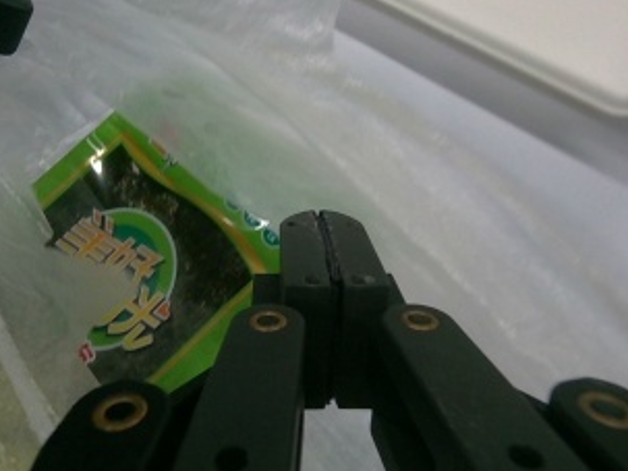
> Hey, which is nearer the camera, the spot at (413, 220) or the spot at (541, 38)? Use a full sentence.
For the spot at (413, 220) versus the spot at (541, 38), closer to the camera is the spot at (413, 220).
> how far away is the spot at (173, 44) from the camera in this shot
Round it. Use a full sentence.
Along the camera's viewing axis, the spot at (173, 44) is 22 cm out.
> Is the distance from the camera to the spot at (353, 135) greater than the distance to the spot at (121, 314)?
Yes
> Is the spot at (17, 461) more in the foreground than the spot at (392, 119)?
Yes
